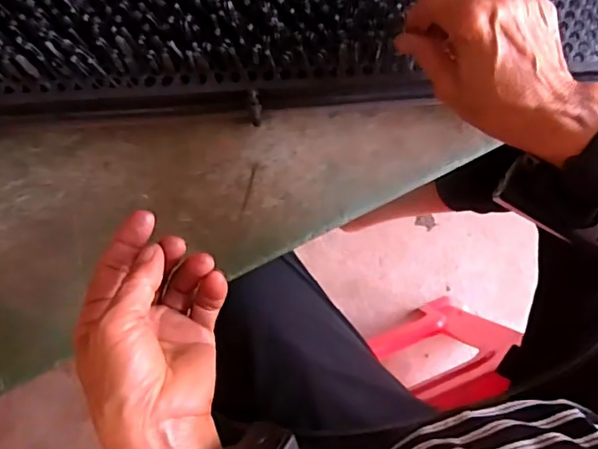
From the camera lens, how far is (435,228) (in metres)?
1.02

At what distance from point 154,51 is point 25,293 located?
20.3cm

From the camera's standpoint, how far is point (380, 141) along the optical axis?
444 millimetres

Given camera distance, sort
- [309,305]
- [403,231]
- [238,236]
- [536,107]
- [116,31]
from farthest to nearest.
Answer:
[403,231]
[309,305]
[238,236]
[116,31]
[536,107]

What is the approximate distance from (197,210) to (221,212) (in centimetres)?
1.9

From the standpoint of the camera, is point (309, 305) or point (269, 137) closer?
point (269, 137)

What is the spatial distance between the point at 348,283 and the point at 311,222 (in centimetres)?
58.9

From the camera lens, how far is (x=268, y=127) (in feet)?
1.47

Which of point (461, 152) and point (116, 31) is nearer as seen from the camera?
point (116, 31)

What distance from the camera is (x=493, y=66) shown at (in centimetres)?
29.0

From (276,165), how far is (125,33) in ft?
0.49

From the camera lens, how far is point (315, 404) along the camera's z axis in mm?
444

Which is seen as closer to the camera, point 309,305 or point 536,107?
point 536,107

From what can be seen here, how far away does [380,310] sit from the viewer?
100.6cm

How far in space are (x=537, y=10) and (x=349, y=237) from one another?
0.72 meters

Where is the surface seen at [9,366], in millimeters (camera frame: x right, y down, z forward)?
(-206, 101, 411)

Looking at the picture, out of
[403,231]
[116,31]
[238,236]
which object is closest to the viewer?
[116,31]

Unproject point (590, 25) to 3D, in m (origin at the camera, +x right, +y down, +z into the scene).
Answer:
(0.215, -0.147, 0.384)

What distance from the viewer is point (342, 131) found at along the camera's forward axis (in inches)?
17.57

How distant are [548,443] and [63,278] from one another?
36.3 centimetres

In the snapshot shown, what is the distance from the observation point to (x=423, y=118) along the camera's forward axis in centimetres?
44.1

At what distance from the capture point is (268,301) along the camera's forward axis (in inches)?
18.88

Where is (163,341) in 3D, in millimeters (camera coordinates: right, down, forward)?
(-79, 67, 330)
